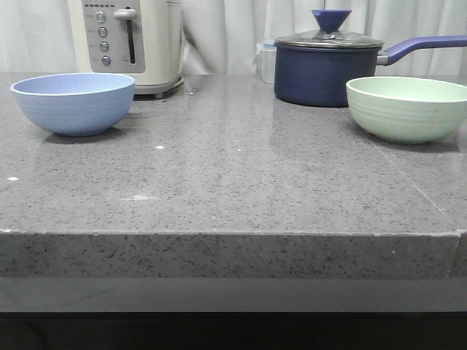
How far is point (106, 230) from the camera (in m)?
0.24
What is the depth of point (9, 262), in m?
0.25
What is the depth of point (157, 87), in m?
0.58
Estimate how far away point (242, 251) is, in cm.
25.0
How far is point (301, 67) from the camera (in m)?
0.54
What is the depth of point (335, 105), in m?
0.54
